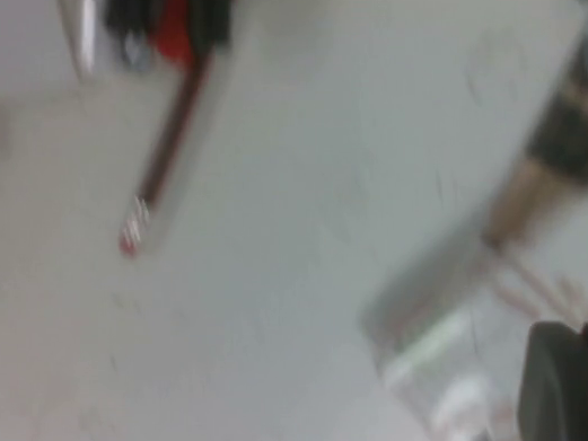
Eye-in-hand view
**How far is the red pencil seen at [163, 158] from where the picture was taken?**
about 26.9 centimetres

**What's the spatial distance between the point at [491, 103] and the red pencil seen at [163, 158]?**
about 12.9 centimetres

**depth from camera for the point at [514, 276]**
about 26.5 centimetres

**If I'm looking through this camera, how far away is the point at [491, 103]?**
about 26.3 centimetres

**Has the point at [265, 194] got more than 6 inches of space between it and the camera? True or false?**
true

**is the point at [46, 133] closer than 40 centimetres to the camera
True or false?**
true

